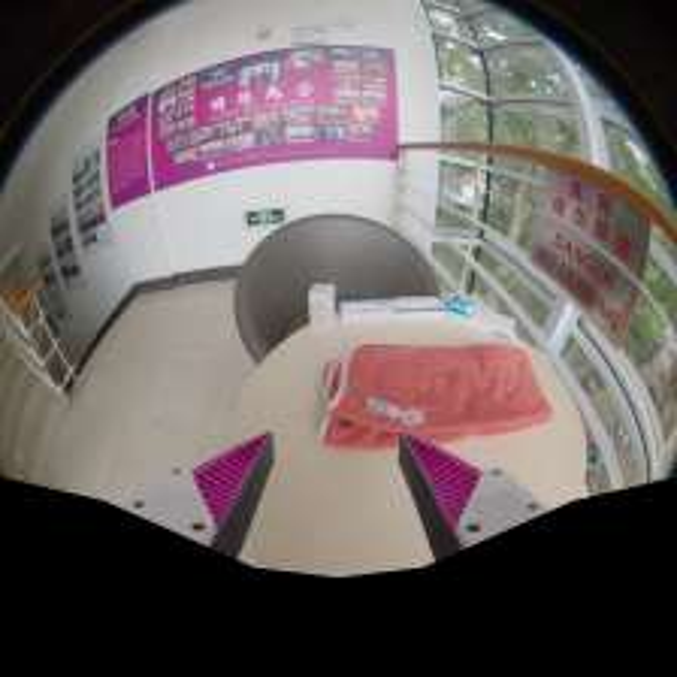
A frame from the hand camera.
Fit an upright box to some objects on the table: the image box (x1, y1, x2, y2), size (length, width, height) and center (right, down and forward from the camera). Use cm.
red folded towel: [320, 345, 553, 450]; [35.7, 17.1, 3.6]; [15.9, 7.3, 36.4] cm

